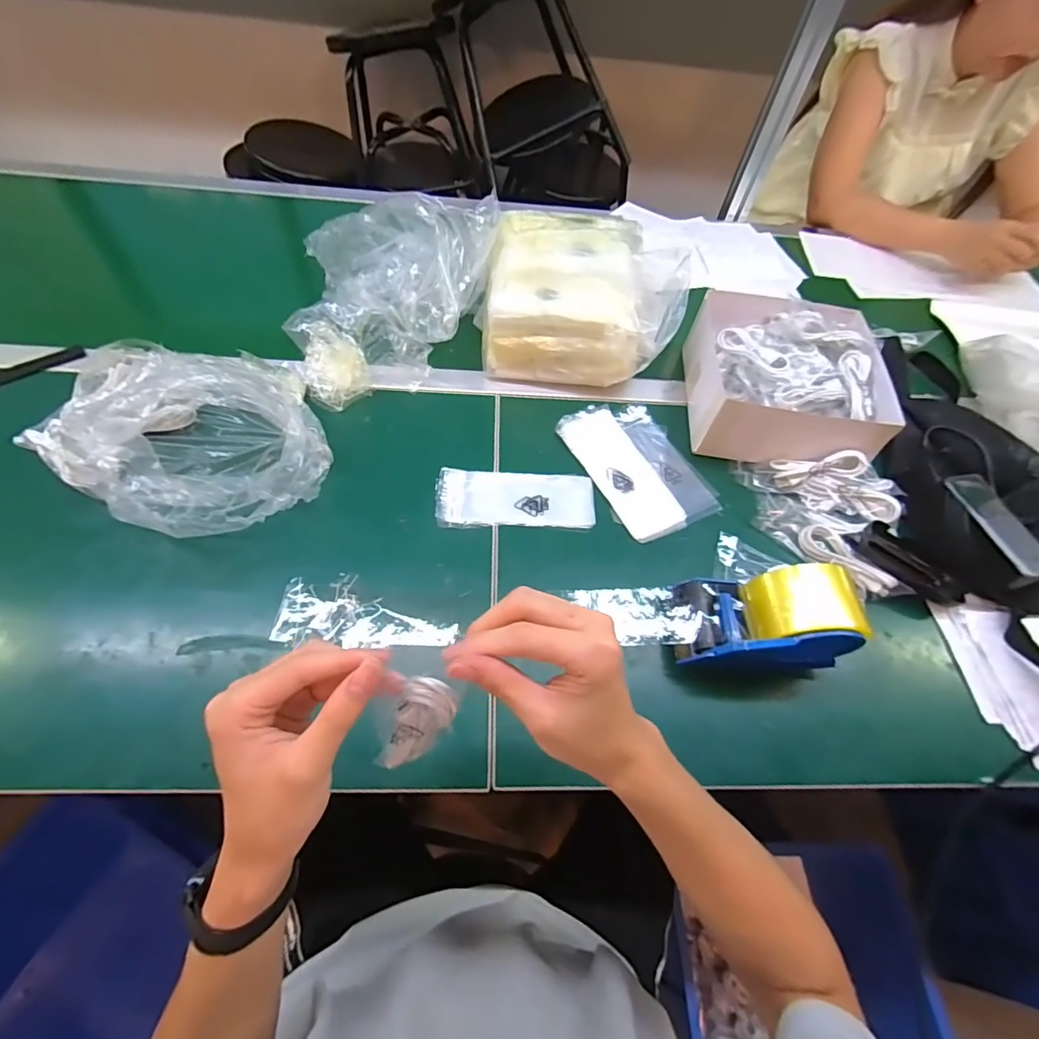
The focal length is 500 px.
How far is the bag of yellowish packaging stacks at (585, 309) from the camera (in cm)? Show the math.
Opposite edges: (483, 300), (687, 300)
Physical size ≈ 26.5 cm
Size in the image = 687 - 483 = 204 px
Distance from the camera = focal length · physical size / size in the image = 500 · 26.5 / 204 = 65.0 cm
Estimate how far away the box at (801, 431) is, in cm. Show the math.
Opposite edges: (685, 392), (896, 394)
Physical size ≈ 26.1 cm
Size in the image = √((896 - 685)² + (394 - 392)²) = 211 px
Distance from the camera = focal length · physical size / size in the image = 500 · 26.1 / 211 = 61.8 cm
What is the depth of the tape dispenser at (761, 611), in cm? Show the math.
Opposite edges: (682, 602), (863, 602)
Physical size ≈ 16.1 cm
Size in the image = 863 - 682 = 181 px
Distance from the camera = focal length · physical size / size in the image = 500 · 16.1 / 181 = 44.5 cm
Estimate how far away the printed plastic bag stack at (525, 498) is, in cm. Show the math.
Opposite edges: (435, 496), (594, 505)
Physical size ≈ 17.6 cm
Size in the image = √((594 - 435)² + (505 - 496)²) = 159 px
Distance from the camera = focal length · physical size / size in the image = 500 · 17.6 / 159 = 55.3 cm
